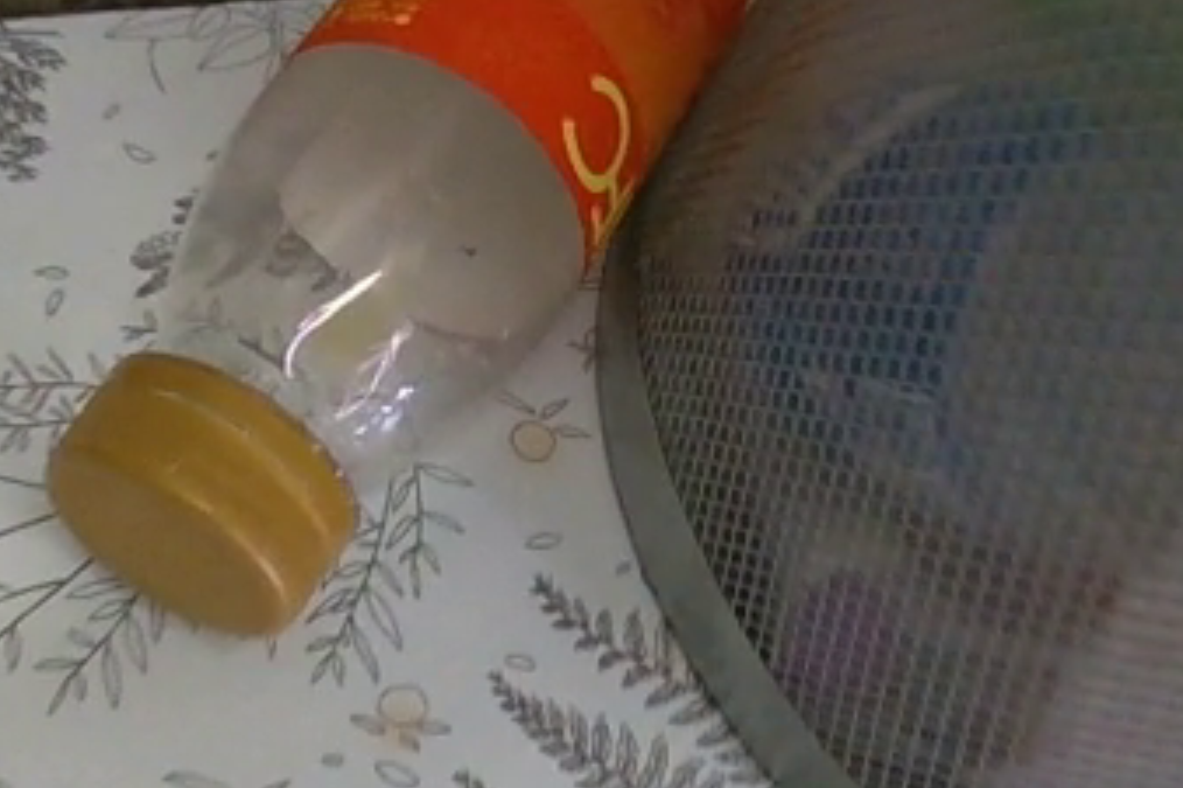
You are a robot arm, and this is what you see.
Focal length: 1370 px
[request] Find an orange-labelled plastic bottle. Give the pixel, then the depth in centimeters. Not visible? Then just say N/A.
[reply] (498, 40), 19.5 cm
[request] Estimate depth: the gold cap. Not visible? Then just say N/A.
[reply] 17.2 cm.
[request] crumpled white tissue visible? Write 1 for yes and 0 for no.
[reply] 0
